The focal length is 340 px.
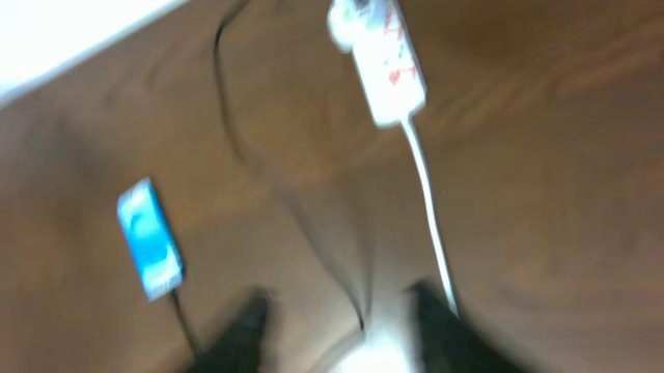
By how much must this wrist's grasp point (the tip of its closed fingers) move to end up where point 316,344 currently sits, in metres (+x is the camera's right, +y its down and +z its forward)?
(-0.015, 0.168, 0.331)

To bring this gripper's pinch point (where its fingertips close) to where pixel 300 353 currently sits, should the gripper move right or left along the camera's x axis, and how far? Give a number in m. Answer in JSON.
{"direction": "left", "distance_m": 0.036}

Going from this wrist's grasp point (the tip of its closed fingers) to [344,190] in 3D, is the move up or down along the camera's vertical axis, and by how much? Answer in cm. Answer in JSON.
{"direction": "up", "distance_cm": 2.8}

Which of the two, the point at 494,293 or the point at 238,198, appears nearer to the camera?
the point at 494,293

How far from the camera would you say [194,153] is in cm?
50.1

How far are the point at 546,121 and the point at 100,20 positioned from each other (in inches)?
25.19

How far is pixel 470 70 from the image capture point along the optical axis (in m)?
0.397

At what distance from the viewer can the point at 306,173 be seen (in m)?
0.447

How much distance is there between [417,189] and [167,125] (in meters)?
0.386

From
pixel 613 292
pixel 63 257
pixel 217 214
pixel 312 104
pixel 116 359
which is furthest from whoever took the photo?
pixel 63 257

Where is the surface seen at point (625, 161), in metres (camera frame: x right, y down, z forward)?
(0.308, -0.025, 0.346)

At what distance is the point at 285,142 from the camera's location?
1.507ft

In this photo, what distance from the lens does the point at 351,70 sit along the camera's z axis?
1.443ft

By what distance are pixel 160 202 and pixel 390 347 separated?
515mm

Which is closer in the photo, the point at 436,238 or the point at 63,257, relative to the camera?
the point at 436,238

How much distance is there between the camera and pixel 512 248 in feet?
1.214

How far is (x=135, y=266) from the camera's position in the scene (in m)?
0.516

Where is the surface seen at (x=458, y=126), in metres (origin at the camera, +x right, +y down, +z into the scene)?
(0.152, -0.068, 0.396)

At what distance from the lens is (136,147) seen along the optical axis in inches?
20.99

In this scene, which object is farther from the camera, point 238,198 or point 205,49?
point 205,49

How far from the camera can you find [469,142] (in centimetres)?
39.1

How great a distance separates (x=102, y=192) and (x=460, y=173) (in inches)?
21.52

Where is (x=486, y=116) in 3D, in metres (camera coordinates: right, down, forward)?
(0.182, -0.079, 0.388)

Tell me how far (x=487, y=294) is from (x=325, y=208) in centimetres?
21.2

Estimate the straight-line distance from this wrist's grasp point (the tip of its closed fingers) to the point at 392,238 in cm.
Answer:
32.5

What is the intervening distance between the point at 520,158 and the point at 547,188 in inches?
1.68

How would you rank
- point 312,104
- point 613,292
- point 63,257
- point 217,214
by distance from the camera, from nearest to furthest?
point 613,292, point 312,104, point 217,214, point 63,257
